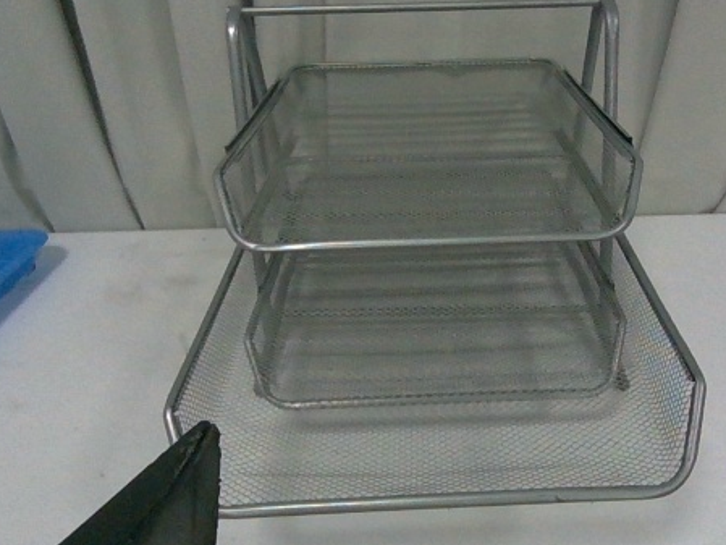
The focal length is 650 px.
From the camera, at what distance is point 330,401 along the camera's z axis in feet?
1.505

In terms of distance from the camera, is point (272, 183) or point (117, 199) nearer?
point (272, 183)

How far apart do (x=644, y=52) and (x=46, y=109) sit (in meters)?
0.602

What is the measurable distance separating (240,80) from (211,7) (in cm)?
16.5

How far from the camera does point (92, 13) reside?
61.7cm

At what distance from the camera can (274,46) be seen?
2.074 ft

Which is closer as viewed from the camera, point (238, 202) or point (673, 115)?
point (238, 202)

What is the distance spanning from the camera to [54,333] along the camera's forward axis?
58.9 centimetres

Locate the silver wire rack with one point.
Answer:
[430, 256]

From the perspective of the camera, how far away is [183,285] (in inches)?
25.36

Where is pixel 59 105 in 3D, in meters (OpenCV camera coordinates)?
(-0.306, -0.168, 0.669)

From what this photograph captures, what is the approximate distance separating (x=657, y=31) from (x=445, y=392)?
41.8 cm

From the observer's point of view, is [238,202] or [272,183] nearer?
[238,202]

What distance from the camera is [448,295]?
57.6 centimetres

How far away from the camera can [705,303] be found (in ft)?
1.836

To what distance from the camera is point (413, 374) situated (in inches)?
19.40

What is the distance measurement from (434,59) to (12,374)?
0.472 meters

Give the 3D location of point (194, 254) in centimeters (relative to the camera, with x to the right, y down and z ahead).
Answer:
(-17.7, -1.8, 69.7)
